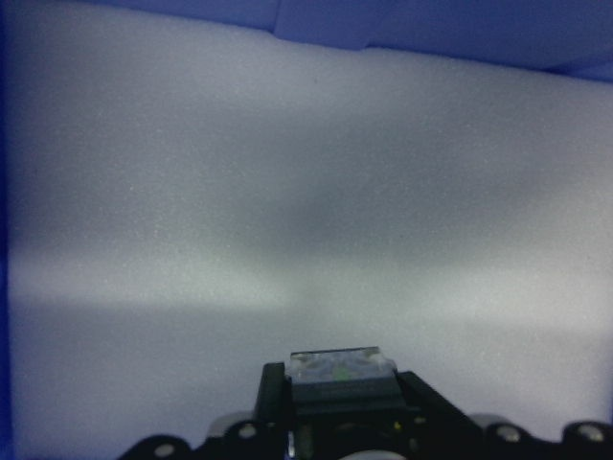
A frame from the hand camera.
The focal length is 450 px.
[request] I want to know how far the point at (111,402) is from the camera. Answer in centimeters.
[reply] 18.6 cm
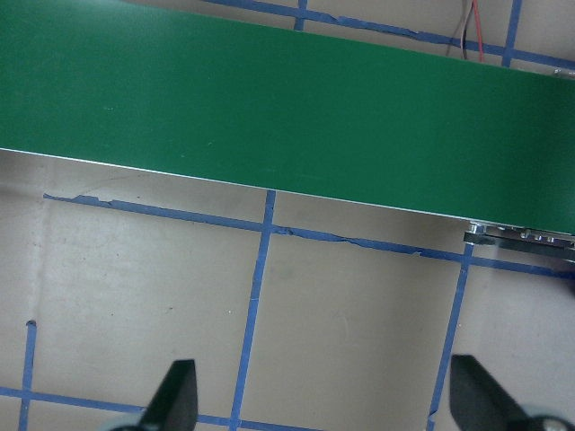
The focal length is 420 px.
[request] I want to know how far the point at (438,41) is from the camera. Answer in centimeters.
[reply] 46.2 cm
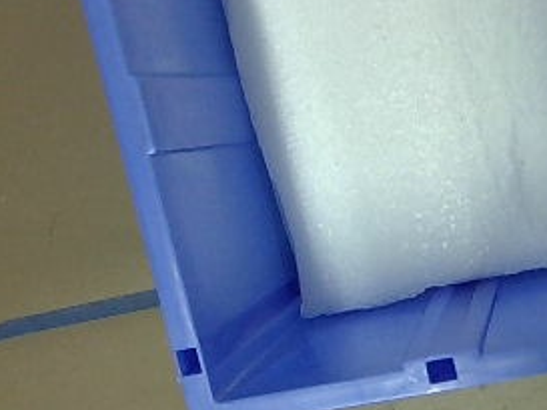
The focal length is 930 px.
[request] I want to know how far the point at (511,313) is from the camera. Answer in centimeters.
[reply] 37.7 cm
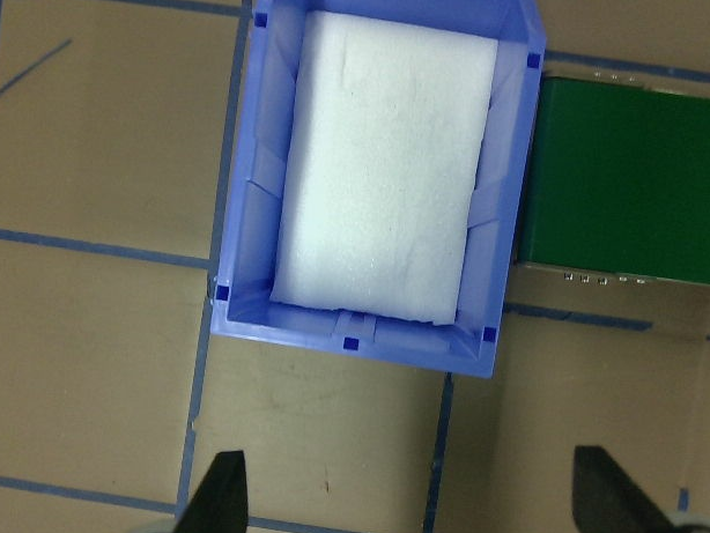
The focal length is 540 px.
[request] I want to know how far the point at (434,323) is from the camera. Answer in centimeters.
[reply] 48.3 cm
